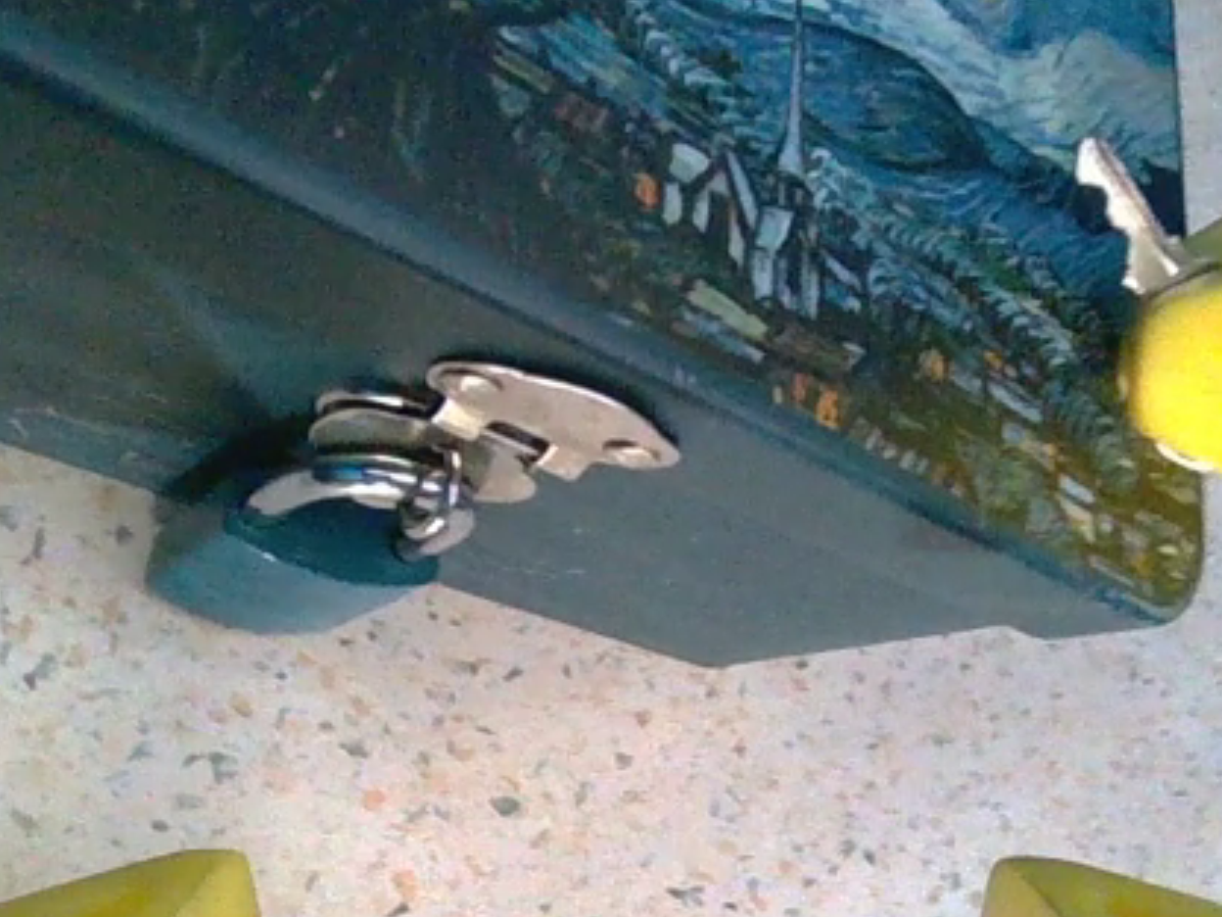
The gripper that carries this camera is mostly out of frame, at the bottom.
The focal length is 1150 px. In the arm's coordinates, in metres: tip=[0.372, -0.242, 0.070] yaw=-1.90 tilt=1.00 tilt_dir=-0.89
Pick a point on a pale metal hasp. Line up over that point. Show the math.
Pale metal hasp: at (547, 415)
Spot straight below the gripper: (312, 898)
Error right in the image ≈ -0.014 m (as if seen from straight overhead; perspective puts the point's pixel right of the landing spot)
Error up in the image ≈ 0.038 m
Image right, in the arm's axes = (cos(yaw), sin(yaw)) = (cos(-1.90), sin(-1.90)) = (-0.323, -0.946)
Image up, in the arm's axes = (-sin(yaw), cos(yaw)) = (0.946, -0.323)
Move = error right * image right + error up * image up = -0.014 * (-0.323, -0.946) + 0.038 * (0.946, -0.323) = (0.040, 0.001) m
New position = tip + move = (0.372, -0.242) + (0.040, 0.001) = (0.412, -0.241) m
Distance to move = sqrt(0.040^2 + 0.001^2) = 0.040 m
Lined up already (within 0.02 m)? 0.040 >= 0.02, so no
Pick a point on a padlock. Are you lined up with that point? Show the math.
Padlock: at (295, 542)
Spot straight below the gripper: (312, 898)
Error right in the image ≈ -0.018 m
Error up in the image ≈ 0.035 m
Image right, in the arm's axes = (cos(yaw), sin(yaw)) = (cos(-1.90), sin(-1.90)) = (-0.323, -0.946)
Image up, in the arm's axes = (-sin(yaw), cos(yaw)) = (0.946, -0.323)
Move = error right * image right + error up * image up = -0.018 * (-0.323, -0.946) + 0.035 * (0.946, -0.323) = (0.039, 0.006) m
New position = tip + move = (0.372, -0.242) + (0.039, 0.006) = (0.411, -0.236) m
Distance to move = sqrt(0.039^2 + 0.006^2) = 0.039 m
Lined up (within 0.02 m)? 0.039 >= 0.02, so no
